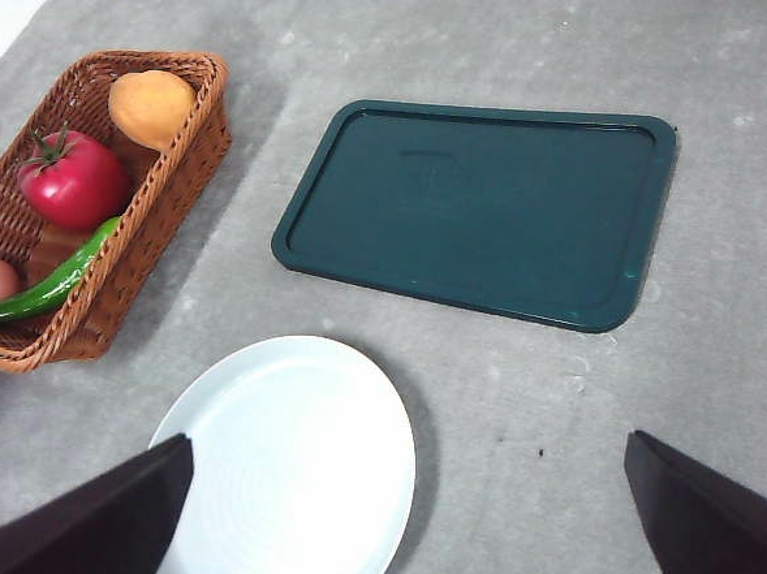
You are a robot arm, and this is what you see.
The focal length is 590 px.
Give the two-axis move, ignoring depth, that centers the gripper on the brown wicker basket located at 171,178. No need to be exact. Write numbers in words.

Nineteen centimetres left, zero centimetres up.

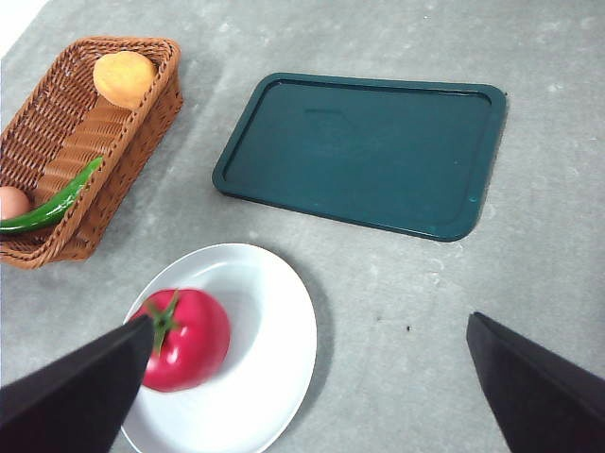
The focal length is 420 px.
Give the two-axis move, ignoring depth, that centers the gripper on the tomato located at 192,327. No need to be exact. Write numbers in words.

Nine centimetres left, eleven centimetres down.

